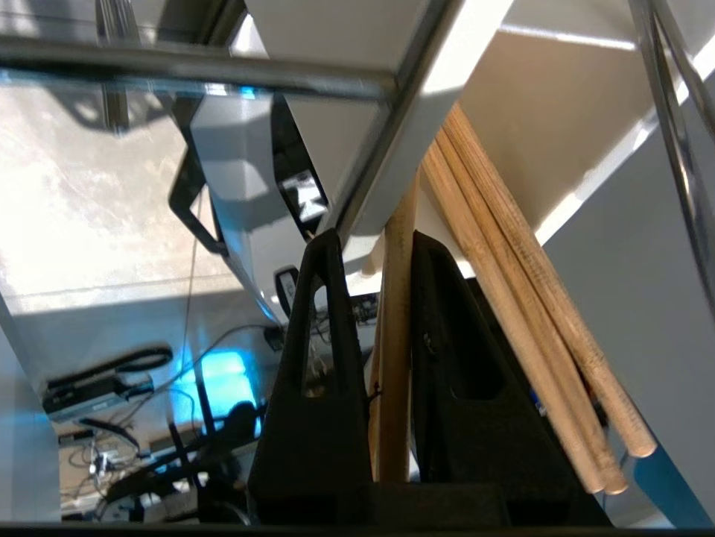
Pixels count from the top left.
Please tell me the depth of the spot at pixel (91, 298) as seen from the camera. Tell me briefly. Its depth is about 1.04 m.
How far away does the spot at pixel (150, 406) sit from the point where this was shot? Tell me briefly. I'd estimate 1.57 m.
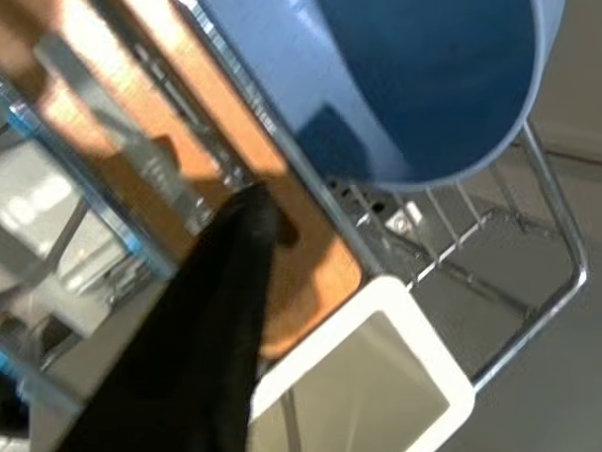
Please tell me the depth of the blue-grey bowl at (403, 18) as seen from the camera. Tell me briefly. Its depth is about 0.21 m.
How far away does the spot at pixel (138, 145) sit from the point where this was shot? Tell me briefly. I'd estimate 0.18 m.
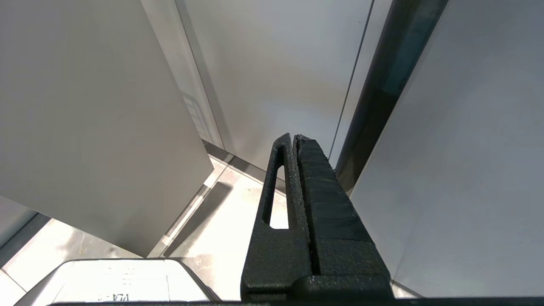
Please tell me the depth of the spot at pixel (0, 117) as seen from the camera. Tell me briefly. Its depth is about 0.24 m.
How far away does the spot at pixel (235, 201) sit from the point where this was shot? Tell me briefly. I'd estimate 0.59 m.
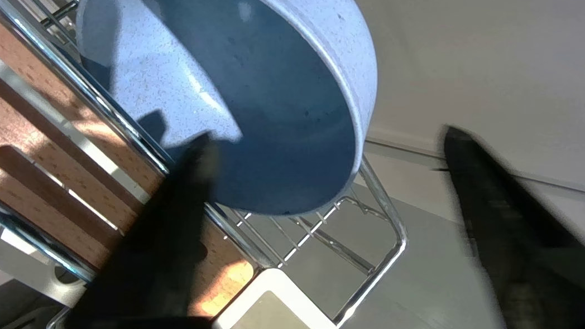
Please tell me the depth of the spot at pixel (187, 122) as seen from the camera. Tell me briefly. Its depth is about 0.19 m.
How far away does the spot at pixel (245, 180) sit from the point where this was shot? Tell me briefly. I'd estimate 0.19 m.
